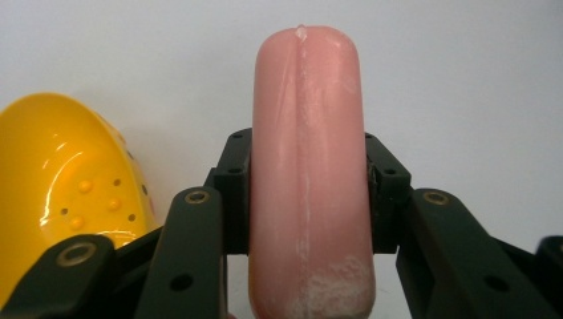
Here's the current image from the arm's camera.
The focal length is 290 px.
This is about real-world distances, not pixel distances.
Prompt: The spot at pixel (205, 40) from the spot at pixel (549, 226), distance?
Response: About 292 mm apart.

Prompt: How far does the camera sit from the spot at pixel (549, 226)?
Response: 202 mm or so.

Prompt: Tell me how far into the scene the spot at pixel (238, 105) sits, measured from the camera.
Response: Depth: 218 mm.

Prompt: Give me the depth of the spot at pixel (53, 16).
Response: It's 232 mm away.

Prompt: Can you estimate how far the spot at pixel (347, 162) is from the spot at pixel (545, 130)?
Response: Around 241 mm.

Prompt: Please estimate how far the spot at pixel (53, 16) lies from the spot at pixel (372, 126).
Response: Best guess: 270 mm.

Prompt: what is distance of the spot at pixel (372, 126) to the camera
Response: About 219 mm from the camera.

Prompt: How far from the camera would you say the spot at pixel (545, 130) is?
Response: The spot at pixel (545, 130) sits about 227 mm away.

